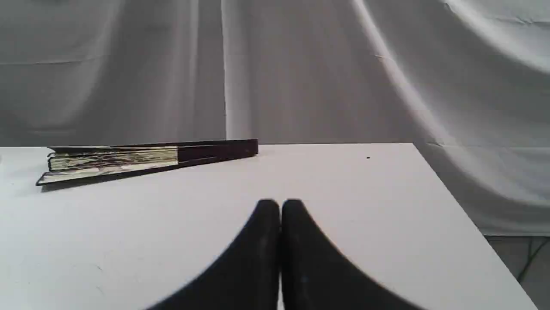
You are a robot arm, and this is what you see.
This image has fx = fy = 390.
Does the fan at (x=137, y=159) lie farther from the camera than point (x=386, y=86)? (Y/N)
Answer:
N
